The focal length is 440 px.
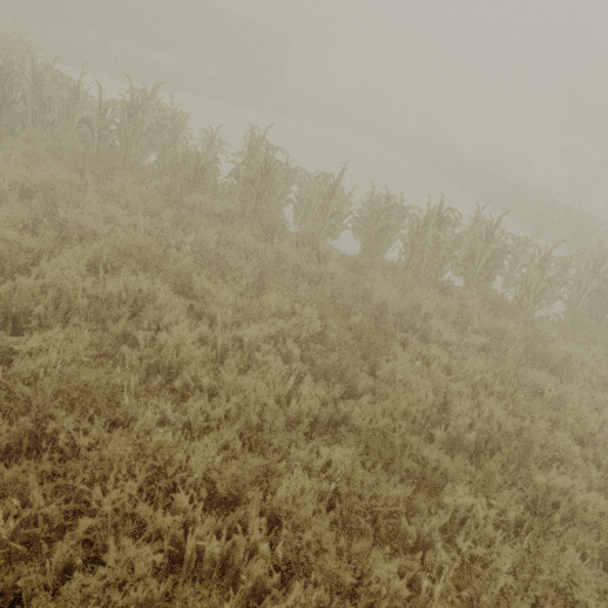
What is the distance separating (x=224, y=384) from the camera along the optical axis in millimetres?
4457

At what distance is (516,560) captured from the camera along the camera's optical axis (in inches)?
133

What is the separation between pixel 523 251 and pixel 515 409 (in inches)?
236

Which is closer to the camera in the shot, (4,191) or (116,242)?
(116,242)

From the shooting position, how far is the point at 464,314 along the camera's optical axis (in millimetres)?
7869

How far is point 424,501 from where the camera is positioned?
14.1ft

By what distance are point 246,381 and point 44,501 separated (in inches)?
60.7

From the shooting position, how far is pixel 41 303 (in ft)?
15.0

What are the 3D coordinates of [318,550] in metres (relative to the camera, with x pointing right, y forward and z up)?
(0.13, 3.27, -1.70)

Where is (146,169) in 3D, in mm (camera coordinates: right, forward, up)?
(-3322, 9611, 2915)

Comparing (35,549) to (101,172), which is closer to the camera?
(35,549)

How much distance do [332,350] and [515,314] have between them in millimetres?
4846

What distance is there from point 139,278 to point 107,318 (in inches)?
21.5

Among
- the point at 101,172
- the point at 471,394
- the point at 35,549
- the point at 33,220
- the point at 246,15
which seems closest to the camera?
the point at 35,549

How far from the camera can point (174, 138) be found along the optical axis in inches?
379

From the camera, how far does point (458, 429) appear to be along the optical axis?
4.79m

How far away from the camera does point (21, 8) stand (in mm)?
21860

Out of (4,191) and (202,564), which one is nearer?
(202,564)

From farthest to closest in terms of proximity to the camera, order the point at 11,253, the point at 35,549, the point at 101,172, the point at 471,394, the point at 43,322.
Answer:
the point at 101,172, the point at 471,394, the point at 11,253, the point at 43,322, the point at 35,549

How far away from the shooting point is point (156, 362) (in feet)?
15.5

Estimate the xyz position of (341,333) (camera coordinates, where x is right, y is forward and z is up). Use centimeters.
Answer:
(51, 565, -35)

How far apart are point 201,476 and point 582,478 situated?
3746 millimetres
